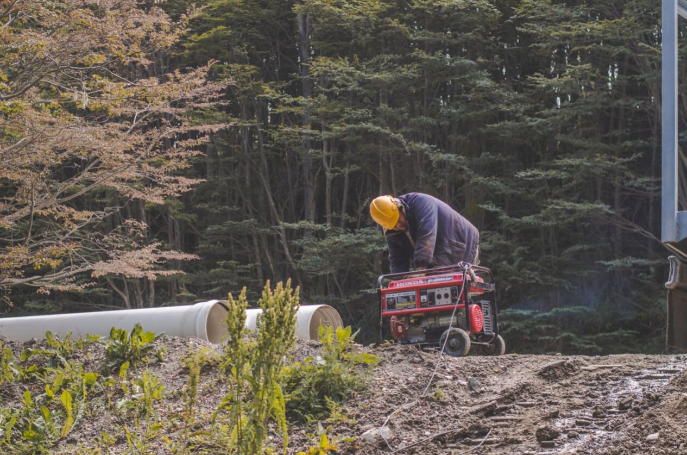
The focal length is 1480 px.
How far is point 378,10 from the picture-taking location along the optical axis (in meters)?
38.8

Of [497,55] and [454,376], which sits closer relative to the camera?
[454,376]

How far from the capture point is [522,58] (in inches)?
1540

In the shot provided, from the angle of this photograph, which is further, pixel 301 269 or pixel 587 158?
pixel 301 269

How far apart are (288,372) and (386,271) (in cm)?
3005

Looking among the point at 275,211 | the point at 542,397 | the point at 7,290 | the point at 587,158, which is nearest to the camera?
the point at 542,397

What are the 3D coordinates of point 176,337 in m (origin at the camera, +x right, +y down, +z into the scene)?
(-1.52, 1.01, 13.49)

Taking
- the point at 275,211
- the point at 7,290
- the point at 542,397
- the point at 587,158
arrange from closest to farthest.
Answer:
the point at 542,397
the point at 7,290
the point at 587,158
the point at 275,211

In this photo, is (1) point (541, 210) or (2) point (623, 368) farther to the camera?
(1) point (541, 210)

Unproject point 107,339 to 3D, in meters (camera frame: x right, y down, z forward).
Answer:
(-2.25, 1.07, 14.08)

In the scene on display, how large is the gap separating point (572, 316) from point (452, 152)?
26.5ft

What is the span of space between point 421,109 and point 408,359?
28645 mm

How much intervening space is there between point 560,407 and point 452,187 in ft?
98.2

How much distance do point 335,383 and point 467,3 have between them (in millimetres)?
27551

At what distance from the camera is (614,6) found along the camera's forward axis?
33.6 meters

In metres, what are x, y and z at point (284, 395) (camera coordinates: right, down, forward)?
(-0.38, 1.07, 9.41)

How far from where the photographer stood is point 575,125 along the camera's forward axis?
113 feet

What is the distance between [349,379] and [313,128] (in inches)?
1447

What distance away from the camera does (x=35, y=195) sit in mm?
19841

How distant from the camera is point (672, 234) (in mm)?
6153

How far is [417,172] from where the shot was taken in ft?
129

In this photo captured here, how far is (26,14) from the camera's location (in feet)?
57.5

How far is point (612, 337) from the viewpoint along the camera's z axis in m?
31.0
